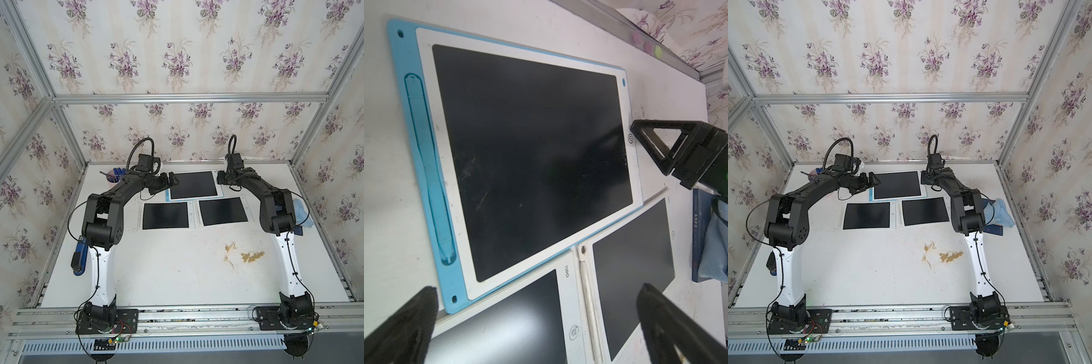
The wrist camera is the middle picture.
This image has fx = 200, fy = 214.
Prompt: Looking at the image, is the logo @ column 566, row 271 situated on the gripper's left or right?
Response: right

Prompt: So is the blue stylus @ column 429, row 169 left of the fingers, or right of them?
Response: left

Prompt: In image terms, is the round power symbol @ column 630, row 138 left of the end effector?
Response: no

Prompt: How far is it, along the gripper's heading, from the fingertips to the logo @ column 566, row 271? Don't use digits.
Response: nine centimetres

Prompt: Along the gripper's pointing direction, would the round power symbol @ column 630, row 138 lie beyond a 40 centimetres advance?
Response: no

